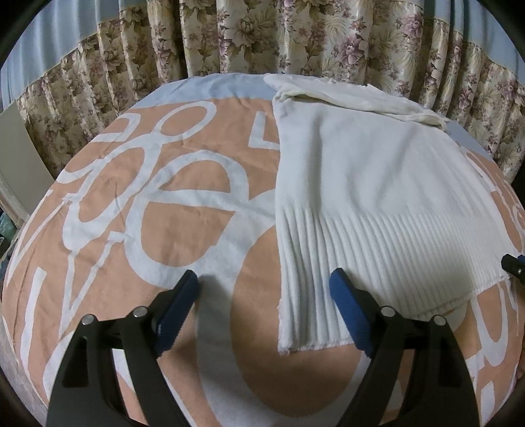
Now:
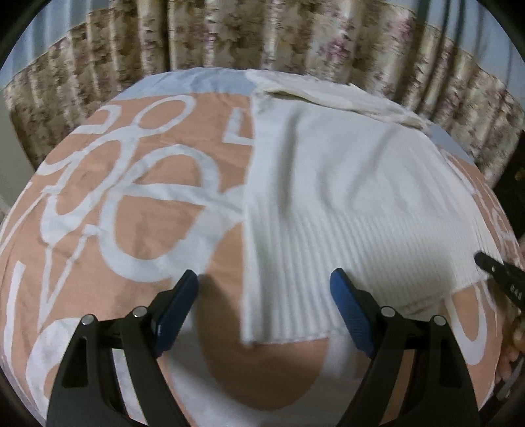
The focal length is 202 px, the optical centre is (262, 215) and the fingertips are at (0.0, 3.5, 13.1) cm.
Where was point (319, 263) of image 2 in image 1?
[350, 266]
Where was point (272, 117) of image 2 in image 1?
[296, 121]
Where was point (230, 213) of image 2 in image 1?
[261, 218]
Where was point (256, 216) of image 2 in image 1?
[288, 221]
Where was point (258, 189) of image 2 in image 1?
[288, 193]
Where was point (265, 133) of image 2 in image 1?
[289, 137]
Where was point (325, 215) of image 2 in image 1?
[356, 217]
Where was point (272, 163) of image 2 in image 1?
[300, 166]
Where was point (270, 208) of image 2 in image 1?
[302, 212]
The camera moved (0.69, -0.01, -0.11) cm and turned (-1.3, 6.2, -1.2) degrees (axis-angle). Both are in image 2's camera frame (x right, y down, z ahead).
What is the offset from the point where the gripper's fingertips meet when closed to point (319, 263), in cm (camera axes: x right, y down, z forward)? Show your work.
In image 1: (350, 266)
Lens distortion: small
With the camera's turn undone = (350, 266) rotated by (1.3, -6.2, 1.2) degrees = (324, 261)
Disparity in x = 324 - 319 = 5 px, too small to triangulate
Estimated depth ≈ 12.6 cm
Right of the camera ≈ 3.7 cm
Down from the camera ≈ 3.1 cm
Offset = (right, down, depth) - fingertips = (3.7, 3.1, 12.6) - (0.0, 3.5, 13.1) = (3.7, -0.4, -0.5) cm
Would the fingertips close on that exact spot? maybe
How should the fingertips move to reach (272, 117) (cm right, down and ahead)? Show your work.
In image 1: (296, 121)
Lens distortion: small
With the camera's turn undone = (296, 121) rotated by (1.3, -6.2, 1.2) degrees = (276, 117)
Disparity in x = 276 - 272 = 4 px, too small to triangulate
Estimated depth ≈ 23.9 cm
Right of the camera ≈ 1.3 cm
Down from the camera ≈ -12.6 cm
Offset = (right, down, depth) - fingertips = (1.3, -12.6, 23.9) - (0.0, 3.5, 13.1) = (1.3, -16.1, 10.8) cm
Would the fingertips close on that exact spot? no
